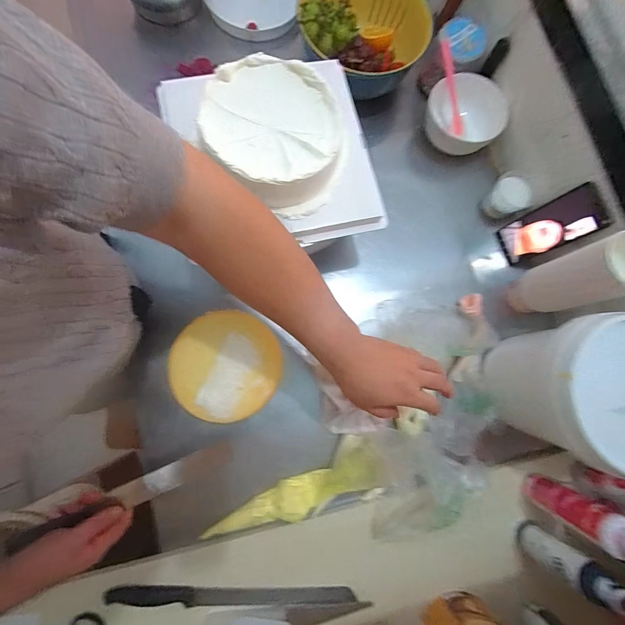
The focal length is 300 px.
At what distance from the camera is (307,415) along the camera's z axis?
1.737ft

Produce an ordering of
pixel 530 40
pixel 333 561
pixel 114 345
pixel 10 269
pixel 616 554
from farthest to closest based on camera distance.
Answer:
1. pixel 530 40
2. pixel 333 561
3. pixel 616 554
4. pixel 114 345
5. pixel 10 269

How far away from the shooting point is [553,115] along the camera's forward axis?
1.675 feet

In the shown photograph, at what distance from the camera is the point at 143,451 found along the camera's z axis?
503 millimetres

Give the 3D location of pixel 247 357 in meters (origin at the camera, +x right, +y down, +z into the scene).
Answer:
(-0.110, 0.076, 0.514)

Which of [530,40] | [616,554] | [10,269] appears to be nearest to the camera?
[10,269]

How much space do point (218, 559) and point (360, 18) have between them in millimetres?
1042

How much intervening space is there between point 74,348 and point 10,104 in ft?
0.709

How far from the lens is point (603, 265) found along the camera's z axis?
405 mm

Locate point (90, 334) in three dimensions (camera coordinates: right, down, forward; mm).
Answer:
(-225, 23, 307)

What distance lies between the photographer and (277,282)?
0.273 meters

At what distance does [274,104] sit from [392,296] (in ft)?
1.203

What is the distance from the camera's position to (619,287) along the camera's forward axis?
15.99 inches

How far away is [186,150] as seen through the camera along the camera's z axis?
22.0cm

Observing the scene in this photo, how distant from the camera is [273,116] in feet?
1.309

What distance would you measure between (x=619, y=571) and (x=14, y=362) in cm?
70.6

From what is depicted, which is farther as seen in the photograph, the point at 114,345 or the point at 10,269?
the point at 114,345

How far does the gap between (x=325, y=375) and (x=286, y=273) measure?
0.297 meters

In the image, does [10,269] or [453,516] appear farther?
[453,516]

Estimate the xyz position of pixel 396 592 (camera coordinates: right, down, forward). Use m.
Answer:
(0.129, 0.433, 0.468)

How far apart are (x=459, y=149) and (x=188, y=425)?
0.735 meters

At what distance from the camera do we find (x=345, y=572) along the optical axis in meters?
0.477

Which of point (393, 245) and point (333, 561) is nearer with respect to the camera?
point (333, 561)
